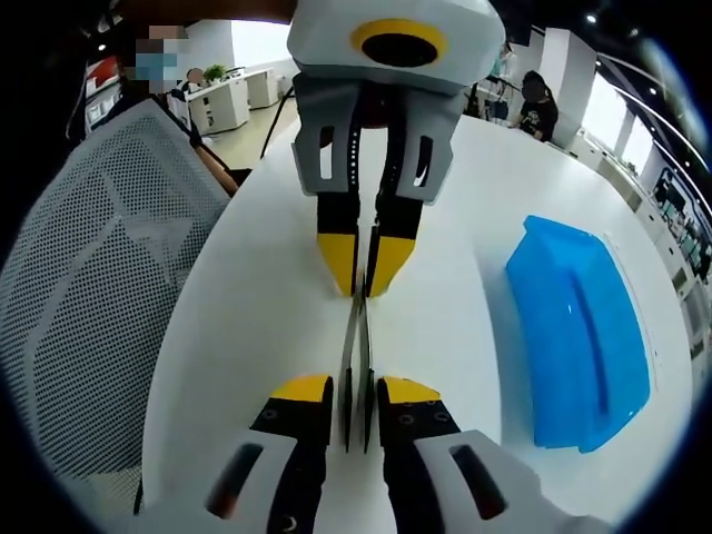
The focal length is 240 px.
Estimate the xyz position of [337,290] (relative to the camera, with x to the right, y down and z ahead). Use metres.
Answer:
(-0.014, 0.013, 0.159)

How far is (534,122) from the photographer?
4.120 feet

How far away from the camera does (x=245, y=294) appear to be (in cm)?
15.4

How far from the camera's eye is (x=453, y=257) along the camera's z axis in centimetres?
18.1

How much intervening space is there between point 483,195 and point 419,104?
195 mm

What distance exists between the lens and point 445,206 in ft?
0.728

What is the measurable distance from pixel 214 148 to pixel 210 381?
2911mm

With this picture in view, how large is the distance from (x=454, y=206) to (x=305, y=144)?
0.175m

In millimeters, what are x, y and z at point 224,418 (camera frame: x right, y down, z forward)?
(-78, 86, 101)

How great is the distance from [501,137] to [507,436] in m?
0.583

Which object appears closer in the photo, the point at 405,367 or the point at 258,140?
the point at 405,367

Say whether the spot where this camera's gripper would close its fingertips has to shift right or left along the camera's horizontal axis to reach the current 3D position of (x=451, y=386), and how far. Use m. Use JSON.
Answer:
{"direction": "right", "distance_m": 0.051}

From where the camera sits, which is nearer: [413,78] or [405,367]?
[413,78]

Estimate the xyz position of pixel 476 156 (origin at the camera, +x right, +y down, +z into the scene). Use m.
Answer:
(0.193, -0.188, 0.315)

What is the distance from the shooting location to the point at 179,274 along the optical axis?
17.4cm

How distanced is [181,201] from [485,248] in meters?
0.288

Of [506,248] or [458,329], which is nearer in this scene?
[458,329]

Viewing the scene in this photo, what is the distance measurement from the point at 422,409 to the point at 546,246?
0.130 metres

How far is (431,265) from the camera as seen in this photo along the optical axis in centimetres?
17.5

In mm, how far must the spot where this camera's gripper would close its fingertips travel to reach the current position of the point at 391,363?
18

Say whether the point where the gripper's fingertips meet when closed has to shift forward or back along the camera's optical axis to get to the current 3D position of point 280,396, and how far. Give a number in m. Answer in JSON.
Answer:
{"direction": "back", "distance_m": 0.046}

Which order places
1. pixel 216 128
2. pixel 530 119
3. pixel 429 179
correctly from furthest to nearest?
pixel 216 128 > pixel 530 119 > pixel 429 179

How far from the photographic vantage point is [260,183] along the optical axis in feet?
0.785

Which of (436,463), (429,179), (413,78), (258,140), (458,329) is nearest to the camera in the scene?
(436,463)

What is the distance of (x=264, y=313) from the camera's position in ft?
0.480

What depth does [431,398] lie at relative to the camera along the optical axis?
0.082 meters

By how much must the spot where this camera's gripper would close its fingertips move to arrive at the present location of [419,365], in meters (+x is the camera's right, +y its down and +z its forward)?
(0.033, -0.006, 0.004)
